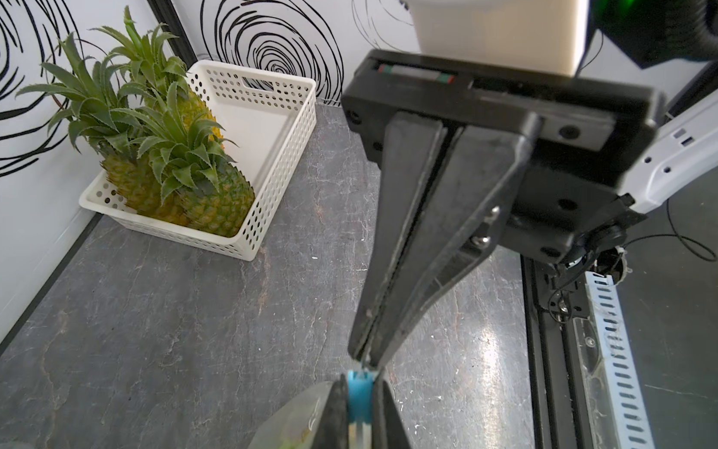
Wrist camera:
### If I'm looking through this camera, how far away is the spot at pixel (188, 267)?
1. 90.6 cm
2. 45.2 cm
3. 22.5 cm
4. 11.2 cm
2.

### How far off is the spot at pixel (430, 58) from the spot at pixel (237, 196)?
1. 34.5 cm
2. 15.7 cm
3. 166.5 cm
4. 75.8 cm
1.

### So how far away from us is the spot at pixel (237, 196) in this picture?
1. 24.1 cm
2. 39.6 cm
2.

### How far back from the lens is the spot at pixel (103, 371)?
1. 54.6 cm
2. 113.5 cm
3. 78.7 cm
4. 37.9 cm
4.

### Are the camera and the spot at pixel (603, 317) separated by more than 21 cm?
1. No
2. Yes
2.

